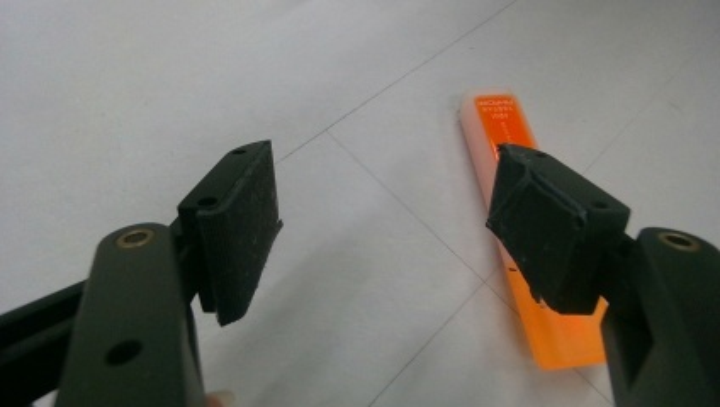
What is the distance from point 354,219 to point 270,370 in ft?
0.202

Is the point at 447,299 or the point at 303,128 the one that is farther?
the point at 303,128

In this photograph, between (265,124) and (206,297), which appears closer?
(206,297)

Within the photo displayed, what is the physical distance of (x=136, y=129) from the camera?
6.27 inches

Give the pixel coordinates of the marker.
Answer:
(500,144)

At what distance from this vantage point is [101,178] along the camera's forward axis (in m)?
0.148

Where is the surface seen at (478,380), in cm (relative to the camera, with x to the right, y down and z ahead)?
(4.0, 6.0, 12.4)

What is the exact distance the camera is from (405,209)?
15.1 cm

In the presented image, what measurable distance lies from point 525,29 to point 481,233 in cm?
13.0

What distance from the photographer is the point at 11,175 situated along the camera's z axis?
146 millimetres

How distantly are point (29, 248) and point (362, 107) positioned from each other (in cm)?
14.2

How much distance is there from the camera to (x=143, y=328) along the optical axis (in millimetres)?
55

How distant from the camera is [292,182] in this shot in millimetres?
153

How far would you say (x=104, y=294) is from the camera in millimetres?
61

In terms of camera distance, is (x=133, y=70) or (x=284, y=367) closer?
(x=284, y=367)

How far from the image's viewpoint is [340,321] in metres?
0.129

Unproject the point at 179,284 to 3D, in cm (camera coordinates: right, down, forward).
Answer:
(-3.2, 1.4, 6.5)

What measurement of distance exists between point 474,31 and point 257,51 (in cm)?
11.7
